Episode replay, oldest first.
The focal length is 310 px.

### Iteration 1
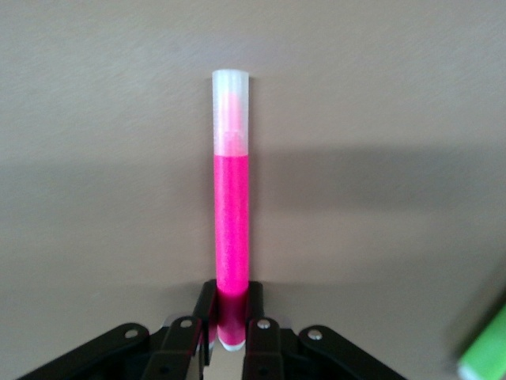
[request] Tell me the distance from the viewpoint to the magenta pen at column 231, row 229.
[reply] 135 millimeters
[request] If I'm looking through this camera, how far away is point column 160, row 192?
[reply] 150 millimeters
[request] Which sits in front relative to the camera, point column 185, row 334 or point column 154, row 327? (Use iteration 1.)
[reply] Point column 185, row 334

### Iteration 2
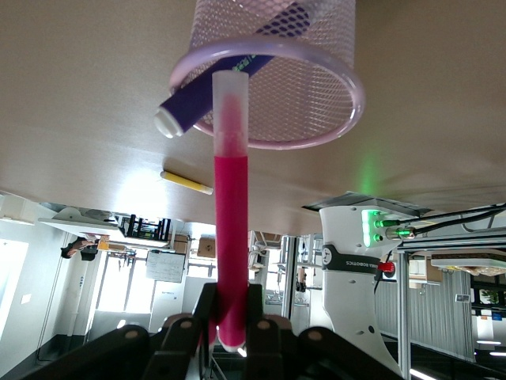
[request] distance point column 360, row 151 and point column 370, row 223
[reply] 289 millimeters
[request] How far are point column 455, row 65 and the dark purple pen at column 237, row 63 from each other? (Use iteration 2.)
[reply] 199 millimeters

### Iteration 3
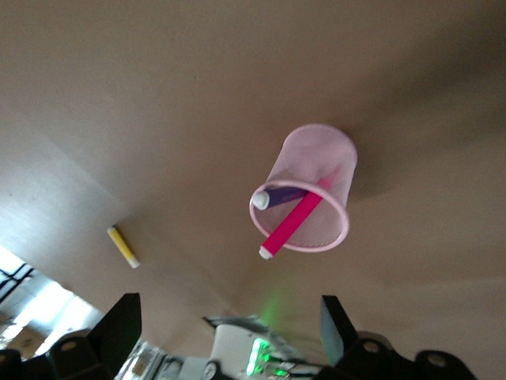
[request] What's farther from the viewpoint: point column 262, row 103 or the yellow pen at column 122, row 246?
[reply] The yellow pen at column 122, row 246
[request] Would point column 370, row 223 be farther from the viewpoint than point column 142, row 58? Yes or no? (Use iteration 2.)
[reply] Yes
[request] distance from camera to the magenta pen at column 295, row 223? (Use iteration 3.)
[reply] 256 millimeters
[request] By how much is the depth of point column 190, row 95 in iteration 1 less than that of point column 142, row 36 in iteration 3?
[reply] 170 millimeters
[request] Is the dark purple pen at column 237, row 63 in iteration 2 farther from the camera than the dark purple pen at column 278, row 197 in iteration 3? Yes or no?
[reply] No
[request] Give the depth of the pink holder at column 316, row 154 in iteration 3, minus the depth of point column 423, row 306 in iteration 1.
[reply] 129 millimeters
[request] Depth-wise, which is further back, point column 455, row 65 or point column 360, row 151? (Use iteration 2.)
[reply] Point column 360, row 151
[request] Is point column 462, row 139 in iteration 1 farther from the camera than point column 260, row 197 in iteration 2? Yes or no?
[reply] No
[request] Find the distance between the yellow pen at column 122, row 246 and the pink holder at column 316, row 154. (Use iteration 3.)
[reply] 515 millimeters
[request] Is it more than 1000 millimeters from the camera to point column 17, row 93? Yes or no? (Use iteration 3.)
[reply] No
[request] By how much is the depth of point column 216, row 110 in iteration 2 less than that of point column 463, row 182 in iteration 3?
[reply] 178 millimeters
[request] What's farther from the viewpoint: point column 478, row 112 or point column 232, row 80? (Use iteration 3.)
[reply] Point column 232, row 80
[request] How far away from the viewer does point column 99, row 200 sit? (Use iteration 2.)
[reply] 1006 millimeters
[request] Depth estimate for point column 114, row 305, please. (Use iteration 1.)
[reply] 165 millimeters
